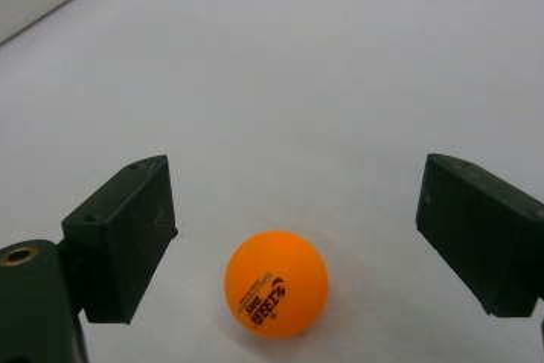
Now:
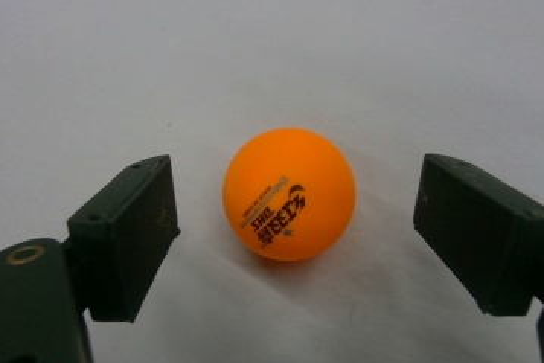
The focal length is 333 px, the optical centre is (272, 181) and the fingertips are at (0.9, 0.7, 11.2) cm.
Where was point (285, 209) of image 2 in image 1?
[270, 297]
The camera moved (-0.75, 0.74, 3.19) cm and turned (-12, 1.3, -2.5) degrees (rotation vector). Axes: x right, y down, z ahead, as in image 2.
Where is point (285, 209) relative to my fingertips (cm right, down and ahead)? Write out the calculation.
Same point in image 1: (270, 297)
Lens distortion: small
Corrected for the turn = (270, 297) rotated by (12, -1.3, 2.5) degrees = (259, 223)
Disparity in x = 259 − 285 = -26 px
Pixels from centre = 259 − 272 = -13 px
Depth = (focal length × move right − pixels from centre × move ahead) / disparity = (333 × (-0.75) − (-13) × 3.19) / (-26) = (-249.75 − (-41.47)) / (-26) = -208.28 / (-26) = 8.0 cm
Right of the camera = (x − centre x) × depth / focal length = (285 − 272) × 8.0 / 333 = 0.3 cm
Down from the camera = (y − centre y) × depth / focal length = (209 − 181) × 8.0 / 333 = 0.7 cm
From the fingertips = (right, down, depth) − fingertips = (0.3, 0.7, 8.0) − (0.9, 0.7, 11.2) = (-0.6, 0.0, -3.2) cm
If I closed now, would that point be between the fingertips? maybe
